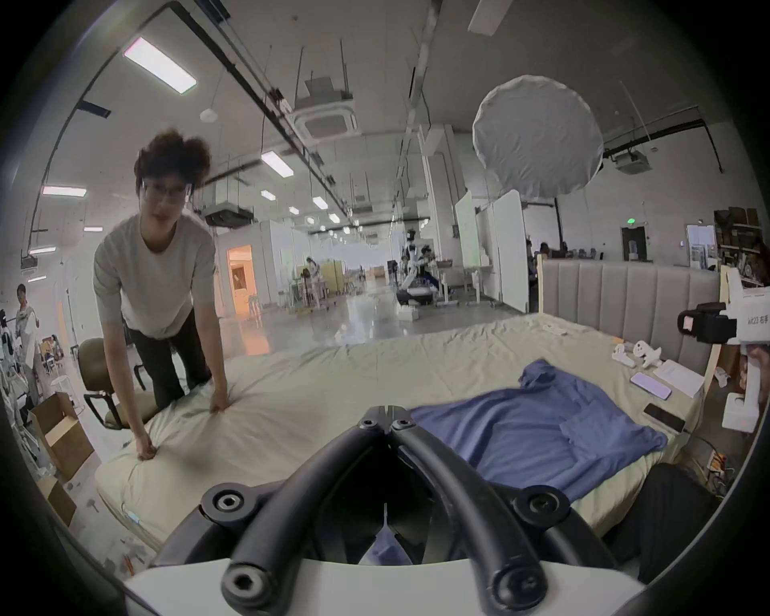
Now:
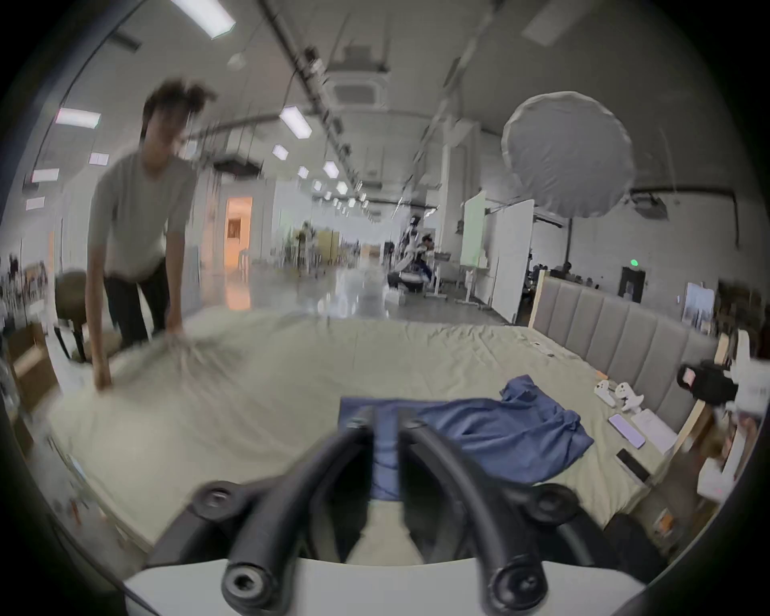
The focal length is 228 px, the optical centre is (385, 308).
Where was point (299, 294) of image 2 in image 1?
[315, 330]
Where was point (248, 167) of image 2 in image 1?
[241, 214]
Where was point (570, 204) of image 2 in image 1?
[550, 185]
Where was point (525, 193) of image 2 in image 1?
[506, 185]
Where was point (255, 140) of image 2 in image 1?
[242, 187]
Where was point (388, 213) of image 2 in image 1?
[383, 233]
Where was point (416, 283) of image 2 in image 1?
[425, 295]
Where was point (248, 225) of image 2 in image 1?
[252, 271]
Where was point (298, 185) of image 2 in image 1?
[291, 223]
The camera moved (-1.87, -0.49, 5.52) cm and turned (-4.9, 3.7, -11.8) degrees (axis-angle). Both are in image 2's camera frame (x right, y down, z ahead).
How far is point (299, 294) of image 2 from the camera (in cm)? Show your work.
Match in image 1: (315, 330)
Lens distortion: small
Without the rotation = (315, 330) rotated by (4.9, -3.7, 11.8) degrees = (298, 294)
Disparity in x = 298 - 299 = -1 px, too small to triangulate
Depth by eye ~ 362.7 cm
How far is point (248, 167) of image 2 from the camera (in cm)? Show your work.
Match in image 1: (241, 214)
Lens distortion: too large to triangulate
Depth by eye ~ 518.6 cm
